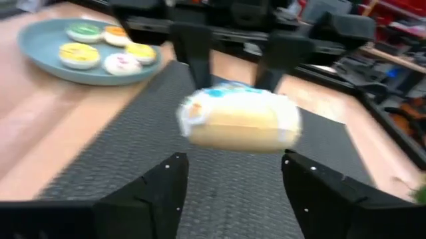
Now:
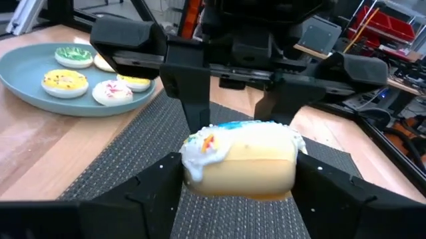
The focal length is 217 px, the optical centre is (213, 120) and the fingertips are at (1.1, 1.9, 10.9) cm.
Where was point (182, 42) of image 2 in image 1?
[189, 4]
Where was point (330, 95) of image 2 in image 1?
[322, 54]
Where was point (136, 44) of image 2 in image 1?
[148, 7]
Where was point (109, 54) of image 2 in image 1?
[124, 20]
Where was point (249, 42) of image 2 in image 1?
[246, 2]
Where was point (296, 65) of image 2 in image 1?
[290, 24]
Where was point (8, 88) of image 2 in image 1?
[30, 59]
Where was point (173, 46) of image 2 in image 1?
[180, 9]
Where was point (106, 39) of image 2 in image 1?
[124, 2]
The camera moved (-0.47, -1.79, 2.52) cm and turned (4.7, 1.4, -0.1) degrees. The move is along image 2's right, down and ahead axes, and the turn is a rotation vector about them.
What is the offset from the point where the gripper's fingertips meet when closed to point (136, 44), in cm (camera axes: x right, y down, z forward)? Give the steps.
Match in image 1: (148, 7)
Lens distortion: small, but the point shifts too little to triangulate reliably
Depth ≈ 12.0 cm
Right of the camera = (x − centre x) × depth / focal length = (136 − 213) × 12.0 / 217 = -4.3 cm
Down from the camera = (y − centre y) × depth / focal length = (44 − 120) × 12.0 / 217 = -4.2 cm
From the fingertips = (right, down, depth) − fingertips = (-4.3, -4.2, 12.0) − (1.1, 1.9, 10.9) = (-5.4, -6.1, 1.1) cm
Between the fingers? no
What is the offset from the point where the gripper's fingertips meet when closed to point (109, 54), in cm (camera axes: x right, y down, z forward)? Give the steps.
Match in image 1: (124, 20)
Lens distortion: small, but the point shifts too little to triangulate reliably
Depth ≈ 13.8 cm
Right of the camera = (x − centre x) × depth / focal length = (109 − 213) × 13.8 / 217 = -6.6 cm
Down from the camera = (y − centre y) × depth / focal length = (54 − 120) × 13.8 / 217 = -4.2 cm
From the fingertips = (right, down, depth) − fingertips = (-6.6, -4.2, 13.8) − (1.1, 1.9, 10.9) = (-7.7, -6.1, 2.9) cm
Between the fingers? no
